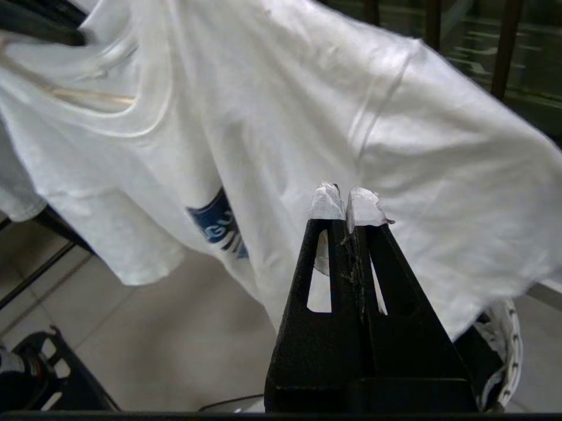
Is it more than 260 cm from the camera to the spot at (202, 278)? nope
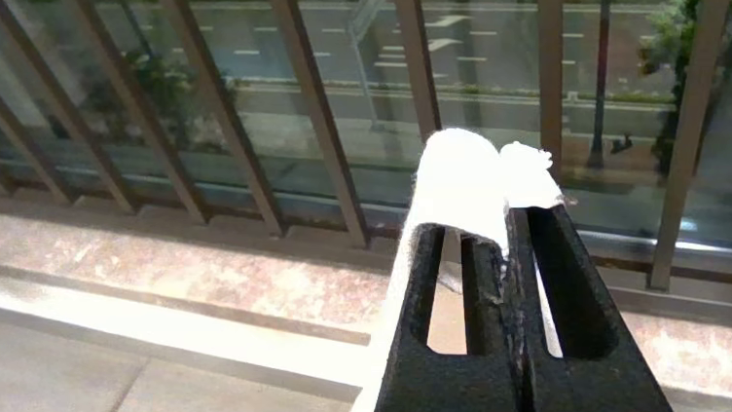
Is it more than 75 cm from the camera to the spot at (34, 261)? yep
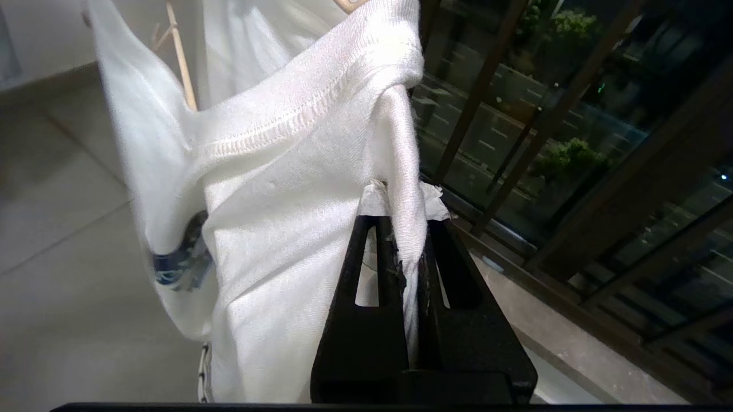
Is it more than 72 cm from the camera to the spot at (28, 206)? yep
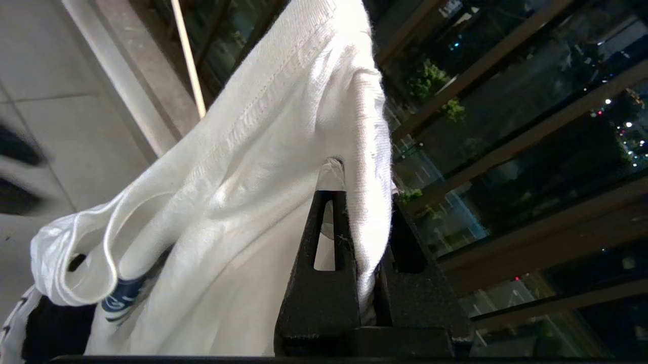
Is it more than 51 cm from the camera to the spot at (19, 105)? yep
